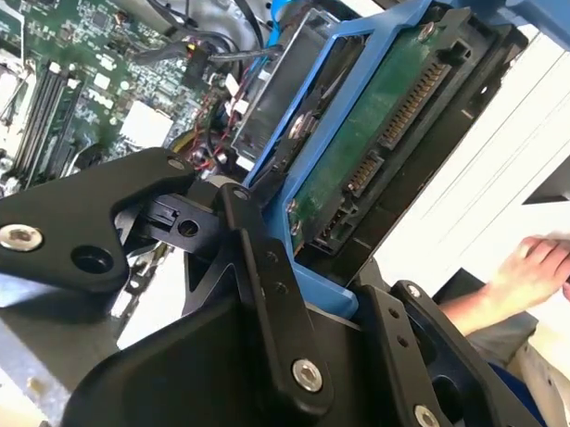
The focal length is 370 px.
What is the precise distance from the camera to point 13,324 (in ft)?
0.204

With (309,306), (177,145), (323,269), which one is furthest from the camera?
(177,145)

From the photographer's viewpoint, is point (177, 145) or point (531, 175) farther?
point (531, 175)

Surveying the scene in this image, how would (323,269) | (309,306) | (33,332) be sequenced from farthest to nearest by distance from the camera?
(323,269), (309,306), (33,332)

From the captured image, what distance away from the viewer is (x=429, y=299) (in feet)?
0.405

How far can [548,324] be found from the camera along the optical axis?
1013mm

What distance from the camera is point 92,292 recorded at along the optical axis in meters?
0.065

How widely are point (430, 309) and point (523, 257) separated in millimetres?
690

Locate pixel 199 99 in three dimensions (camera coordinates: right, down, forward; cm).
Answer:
(-9.4, -12.6, 40.4)

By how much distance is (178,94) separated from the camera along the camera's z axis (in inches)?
15.75

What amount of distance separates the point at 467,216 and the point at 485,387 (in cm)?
45.2

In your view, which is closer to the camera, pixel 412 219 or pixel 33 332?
pixel 33 332

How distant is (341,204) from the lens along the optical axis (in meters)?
0.117

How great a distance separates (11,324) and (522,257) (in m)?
0.791

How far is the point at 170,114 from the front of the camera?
408mm

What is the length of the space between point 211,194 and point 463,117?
8.0 centimetres

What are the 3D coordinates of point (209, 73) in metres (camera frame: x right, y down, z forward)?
(-0.081, -0.151, 0.393)

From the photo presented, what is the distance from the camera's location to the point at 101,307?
6.8 centimetres

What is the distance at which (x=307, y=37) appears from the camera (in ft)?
0.851

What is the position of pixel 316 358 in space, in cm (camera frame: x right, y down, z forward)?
(0.6, 2.8, 7.2)

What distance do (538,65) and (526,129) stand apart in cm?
7.3

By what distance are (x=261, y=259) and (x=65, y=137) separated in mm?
416
